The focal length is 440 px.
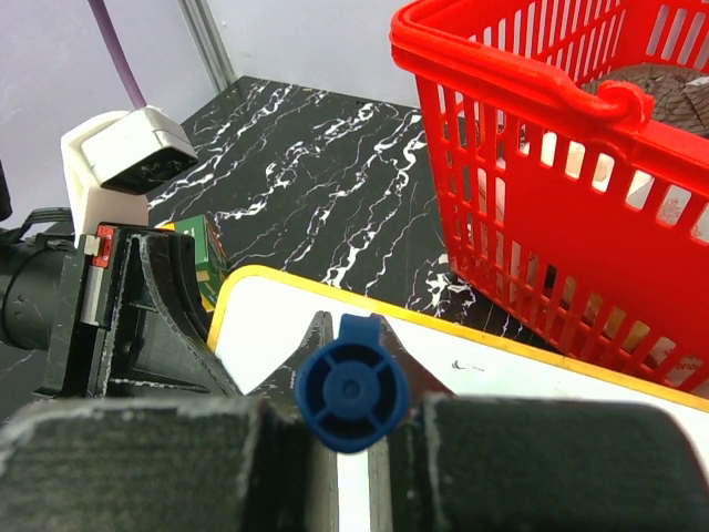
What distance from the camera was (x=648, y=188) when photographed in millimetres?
204

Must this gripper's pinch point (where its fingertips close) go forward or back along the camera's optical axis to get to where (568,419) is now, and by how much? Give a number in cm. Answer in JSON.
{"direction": "back", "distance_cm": 11.5}

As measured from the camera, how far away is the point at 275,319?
0.760ft

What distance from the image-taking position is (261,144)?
0.617 metres

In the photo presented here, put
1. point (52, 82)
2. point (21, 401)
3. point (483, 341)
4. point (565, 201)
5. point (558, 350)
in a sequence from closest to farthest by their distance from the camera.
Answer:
point (483, 341)
point (565, 201)
point (558, 350)
point (21, 401)
point (52, 82)

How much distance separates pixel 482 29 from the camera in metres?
0.295

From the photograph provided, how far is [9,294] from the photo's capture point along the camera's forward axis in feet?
0.706

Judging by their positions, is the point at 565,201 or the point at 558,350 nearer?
the point at 565,201

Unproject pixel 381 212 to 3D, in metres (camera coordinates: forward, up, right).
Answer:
(0.498, 0.067, 0.026)

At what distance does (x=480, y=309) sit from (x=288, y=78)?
52.6cm

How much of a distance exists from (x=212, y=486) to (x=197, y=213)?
0.550 meters

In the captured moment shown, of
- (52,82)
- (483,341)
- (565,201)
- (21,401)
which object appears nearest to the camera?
(483,341)

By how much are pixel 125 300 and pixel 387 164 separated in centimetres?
39.9

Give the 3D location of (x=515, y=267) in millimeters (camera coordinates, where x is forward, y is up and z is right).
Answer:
(327, 2, 119)

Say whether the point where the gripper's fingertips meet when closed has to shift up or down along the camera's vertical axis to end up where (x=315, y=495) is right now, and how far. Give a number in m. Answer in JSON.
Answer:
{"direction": "down", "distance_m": 0.018}

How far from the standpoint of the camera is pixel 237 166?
592 mm

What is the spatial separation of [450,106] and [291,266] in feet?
0.844

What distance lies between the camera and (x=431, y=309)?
40.8 cm

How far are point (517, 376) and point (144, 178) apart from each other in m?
0.213

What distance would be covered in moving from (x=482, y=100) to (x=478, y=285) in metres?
0.205

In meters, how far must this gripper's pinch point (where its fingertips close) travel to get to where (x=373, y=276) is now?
0.294

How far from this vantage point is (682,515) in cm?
3.0

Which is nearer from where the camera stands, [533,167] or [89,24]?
[533,167]

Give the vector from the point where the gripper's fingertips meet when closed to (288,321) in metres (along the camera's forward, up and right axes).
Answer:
(0.082, -0.008, -0.036)

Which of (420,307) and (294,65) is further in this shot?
(294,65)

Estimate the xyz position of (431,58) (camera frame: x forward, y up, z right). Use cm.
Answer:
(23.5, 11.6, 3.9)

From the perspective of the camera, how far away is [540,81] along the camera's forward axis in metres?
0.190
